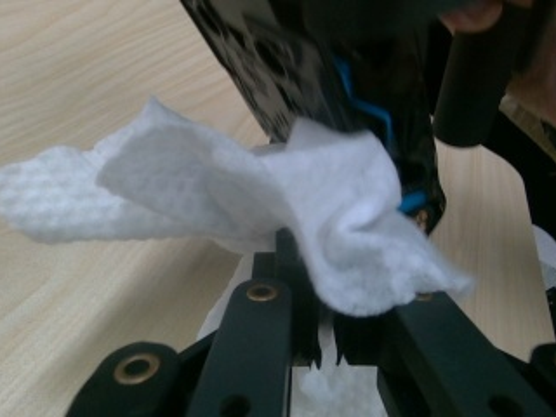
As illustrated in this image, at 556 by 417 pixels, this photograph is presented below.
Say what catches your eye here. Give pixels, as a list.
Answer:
- crumpled white wipe [261,197]

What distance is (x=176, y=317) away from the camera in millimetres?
143

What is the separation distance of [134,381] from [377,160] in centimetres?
6.0

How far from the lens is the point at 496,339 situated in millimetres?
199

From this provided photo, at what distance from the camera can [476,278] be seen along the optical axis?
0.226 metres

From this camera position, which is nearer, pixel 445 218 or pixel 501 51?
pixel 501 51

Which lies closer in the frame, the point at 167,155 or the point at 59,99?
the point at 167,155

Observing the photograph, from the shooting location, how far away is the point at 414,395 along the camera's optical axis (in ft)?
0.212

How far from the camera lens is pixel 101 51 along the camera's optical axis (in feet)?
0.768

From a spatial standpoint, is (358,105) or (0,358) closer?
(358,105)

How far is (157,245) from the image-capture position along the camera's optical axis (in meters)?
0.159

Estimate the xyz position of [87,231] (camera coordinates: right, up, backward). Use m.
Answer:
(-0.048, -0.006, -0.096)

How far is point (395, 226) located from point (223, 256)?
4.12 inches

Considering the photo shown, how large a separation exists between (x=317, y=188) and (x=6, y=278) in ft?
0.384

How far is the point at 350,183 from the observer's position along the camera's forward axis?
0.078 m

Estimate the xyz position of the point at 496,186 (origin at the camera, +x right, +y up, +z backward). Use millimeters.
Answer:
(186, 19, -317)

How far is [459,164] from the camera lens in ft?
1.046

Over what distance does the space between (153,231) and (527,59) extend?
13.9cm
